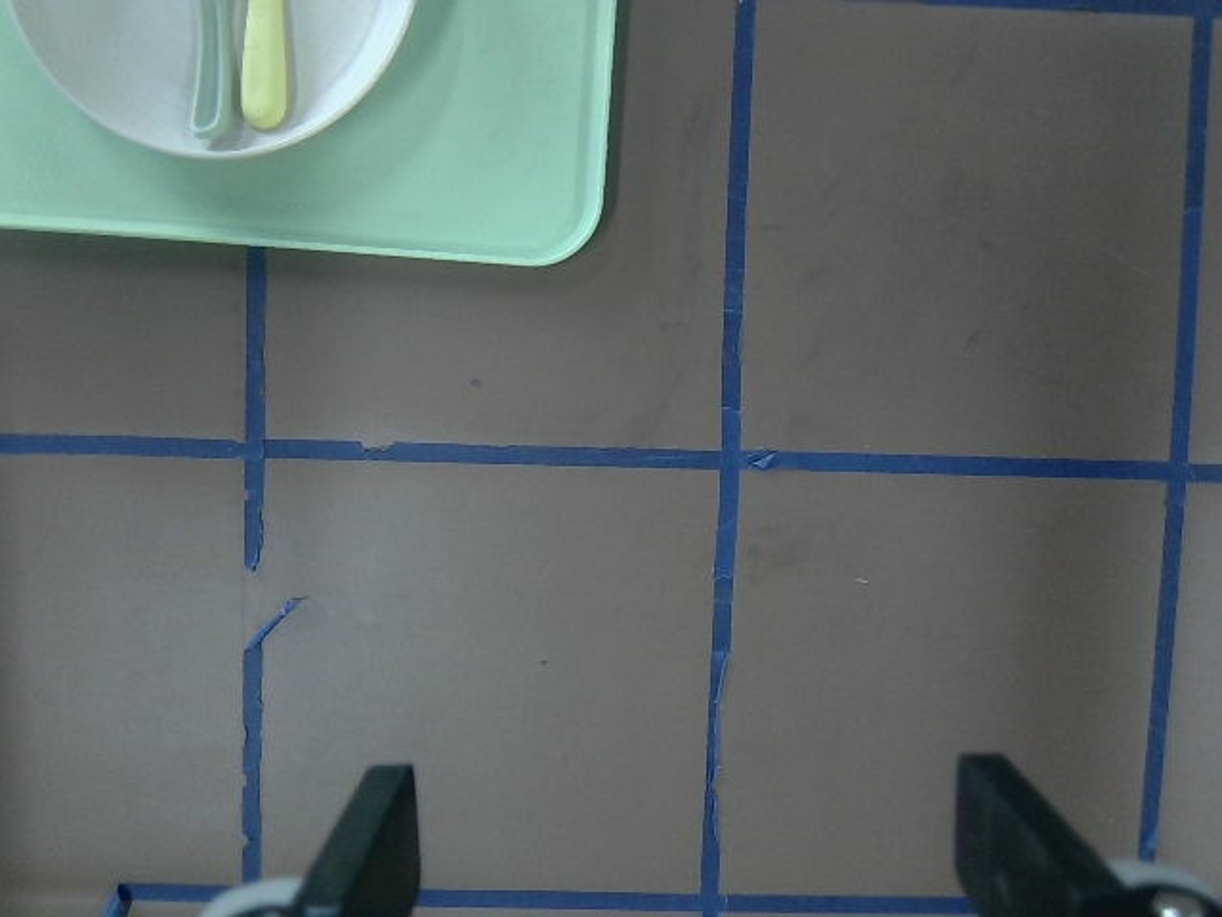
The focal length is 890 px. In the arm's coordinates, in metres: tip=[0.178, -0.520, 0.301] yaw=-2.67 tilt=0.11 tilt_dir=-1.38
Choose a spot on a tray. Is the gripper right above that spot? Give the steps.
Tray: pixel (468, 157)
Spot straight below the gripper: (627, 572)
Gap right in the picture ~ -0.075 m
Gap up in the picture ~ 0.212 m
Picture right, in the arm's axes = (cos(yaw), sin(yaw)) = (cos(-2.67), sin(-2.67)) = (-0.891, -0.454)
Picture up, in the arm's axes = (-sin(yaw), cos(yaw)) = (0.454, -0.891)
Move = gap right * picture right + gap up * picture up = -0.075 * (-0.891, -0.454) + 0.212 * (0.454, -0.891) = (0.163, -0.155) m
Goal = tip + move = (0.178, -0.520) + (0.163, -0.155) = (0.341, -0.675) m
Length of the move = sqrt(0.163**2 + (-0.155)**2) = 0.225 m
Lined up (within 0.02 m)? 0.225 >= 0.02, so no
